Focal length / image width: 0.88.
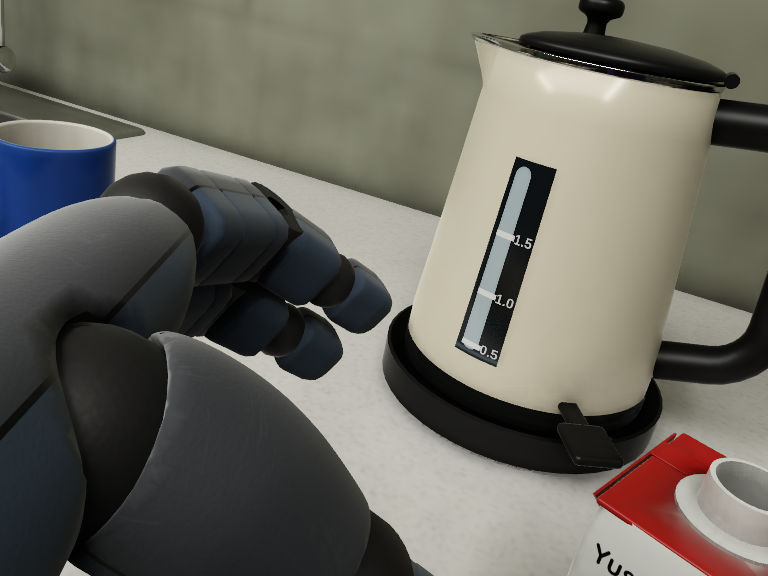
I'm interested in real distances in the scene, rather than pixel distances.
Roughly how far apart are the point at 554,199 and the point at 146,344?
29.3cm

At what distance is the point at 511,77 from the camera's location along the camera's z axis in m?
0.35

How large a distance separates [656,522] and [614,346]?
206mm

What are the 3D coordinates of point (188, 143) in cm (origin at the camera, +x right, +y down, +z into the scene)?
(-24.8, -18.4, 86.5)

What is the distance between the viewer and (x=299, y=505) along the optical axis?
0.249 ft

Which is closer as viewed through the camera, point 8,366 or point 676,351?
point 8,366

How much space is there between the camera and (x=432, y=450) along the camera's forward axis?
37.9cm

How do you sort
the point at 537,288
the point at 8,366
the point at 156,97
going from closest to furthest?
1. the point at 8,366
2. the point at 537,288
3. the point at 156,97

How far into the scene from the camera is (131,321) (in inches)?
3.21

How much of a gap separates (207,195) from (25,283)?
0.05 m

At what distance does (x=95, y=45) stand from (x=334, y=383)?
0.70 m

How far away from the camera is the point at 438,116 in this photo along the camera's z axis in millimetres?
735

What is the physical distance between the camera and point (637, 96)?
0.32 m

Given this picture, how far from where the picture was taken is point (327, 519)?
3.10 inches

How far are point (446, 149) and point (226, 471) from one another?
0.70 m

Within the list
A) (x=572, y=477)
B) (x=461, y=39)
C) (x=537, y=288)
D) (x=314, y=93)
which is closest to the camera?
(x=537, y=288)

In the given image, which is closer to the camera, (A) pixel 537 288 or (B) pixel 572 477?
(A) pixel 537 288

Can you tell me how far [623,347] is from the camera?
36.8 centimetres

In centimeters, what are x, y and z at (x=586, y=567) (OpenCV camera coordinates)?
(5.3, 7.3, 17.9)

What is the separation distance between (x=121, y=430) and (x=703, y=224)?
68.4 cm

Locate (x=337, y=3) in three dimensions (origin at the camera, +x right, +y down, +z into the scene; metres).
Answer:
(-0.051, -0.311, 0.743)

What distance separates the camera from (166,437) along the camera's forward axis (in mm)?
68

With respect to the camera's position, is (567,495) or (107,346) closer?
(107,346)
